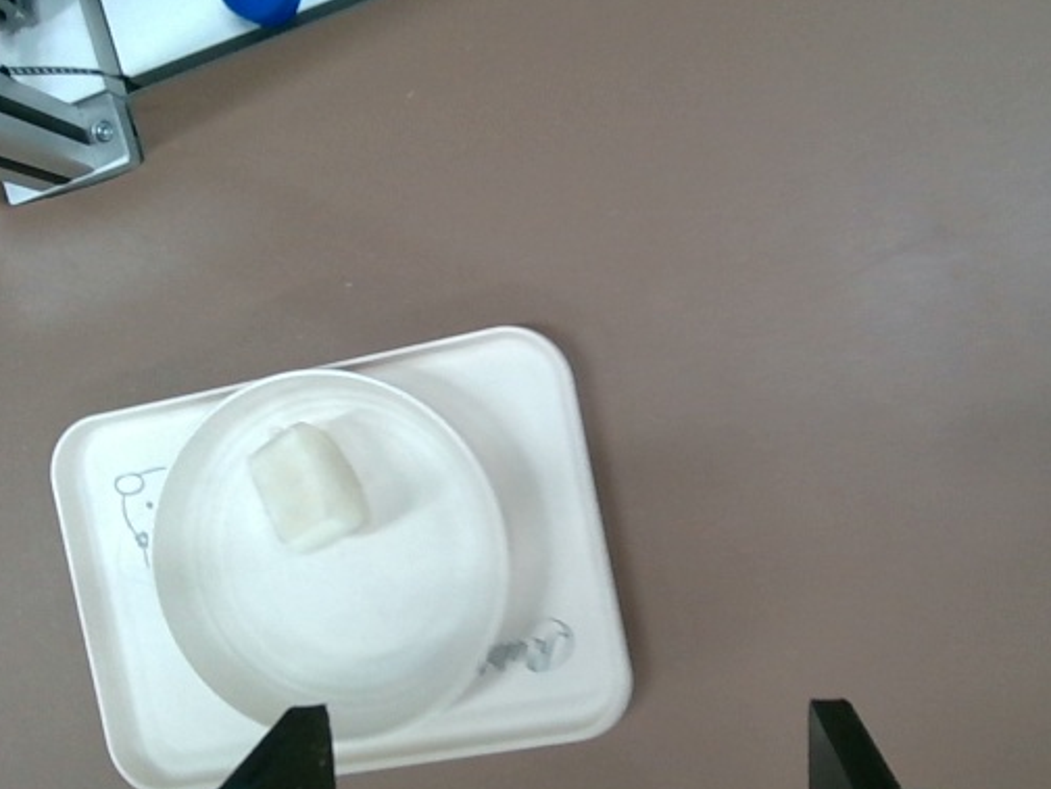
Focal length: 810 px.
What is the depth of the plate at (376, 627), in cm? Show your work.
Physical span ≈ 20.0 cm
Edge pixels: (153, 553), (507, 553)
Span in pixels = 507 − 153 = 354 px
Distance from the camera = focal length × physical span / span in pixels = 810 × 20.0 / 354 = 45.8 cm
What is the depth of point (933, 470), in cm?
40.5
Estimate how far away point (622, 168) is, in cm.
41.8
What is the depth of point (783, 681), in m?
0.42
